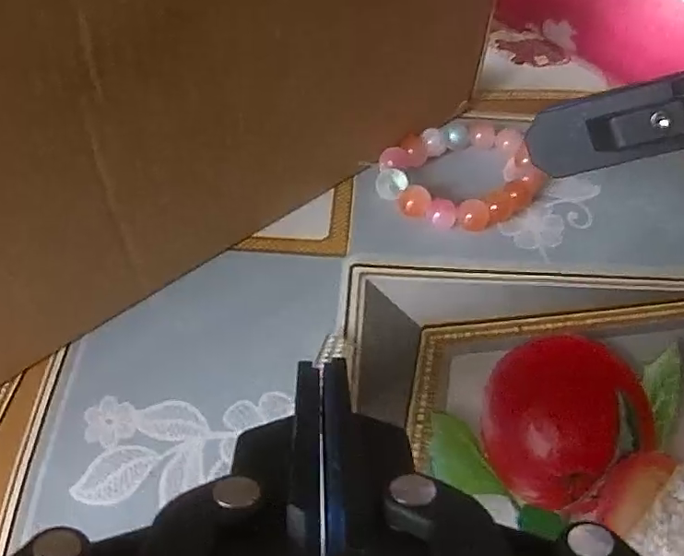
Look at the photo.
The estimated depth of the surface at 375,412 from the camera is 139 mm.
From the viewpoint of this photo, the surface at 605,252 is 172 mm away.
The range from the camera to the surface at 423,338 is 152 mm.
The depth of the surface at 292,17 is 122 mm.
